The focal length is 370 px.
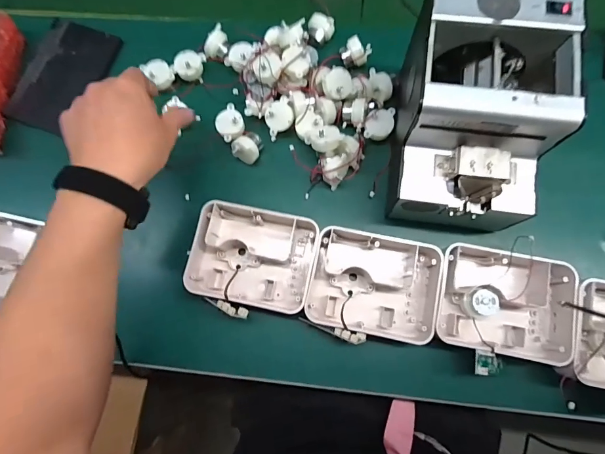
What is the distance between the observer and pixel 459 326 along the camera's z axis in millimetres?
389

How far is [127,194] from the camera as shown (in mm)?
294

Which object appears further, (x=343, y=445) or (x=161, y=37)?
(x=161, y=37)

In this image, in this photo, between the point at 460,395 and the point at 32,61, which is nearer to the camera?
the point at 460,395

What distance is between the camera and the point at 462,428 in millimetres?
461

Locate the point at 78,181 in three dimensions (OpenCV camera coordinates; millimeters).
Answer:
(-176, -36, 292)

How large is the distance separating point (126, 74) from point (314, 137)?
190 mm

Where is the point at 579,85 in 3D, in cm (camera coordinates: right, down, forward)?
(21.9, -11.2, 29.4)

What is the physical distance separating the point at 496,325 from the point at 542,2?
0.989 ft

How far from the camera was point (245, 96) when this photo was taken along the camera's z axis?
17.22 inches

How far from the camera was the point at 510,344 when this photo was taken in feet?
1.244

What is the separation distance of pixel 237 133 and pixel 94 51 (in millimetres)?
243

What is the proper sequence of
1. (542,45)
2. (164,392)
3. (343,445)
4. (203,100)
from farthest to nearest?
(164,392) → (203,100) → (343,445) → (542,45)

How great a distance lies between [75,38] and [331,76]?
350 mm

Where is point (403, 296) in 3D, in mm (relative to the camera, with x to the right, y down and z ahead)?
(109, 75, 401)

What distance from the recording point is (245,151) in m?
0.425

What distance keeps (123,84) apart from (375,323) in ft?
1.077

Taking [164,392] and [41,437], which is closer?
[41,437]

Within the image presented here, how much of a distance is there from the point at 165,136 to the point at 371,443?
39.5 centimetres

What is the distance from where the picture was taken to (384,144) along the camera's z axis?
17.19 inches

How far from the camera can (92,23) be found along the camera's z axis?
1.598 ft

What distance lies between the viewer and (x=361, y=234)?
0.385 metres

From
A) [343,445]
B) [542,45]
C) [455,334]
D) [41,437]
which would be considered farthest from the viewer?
[343,445]
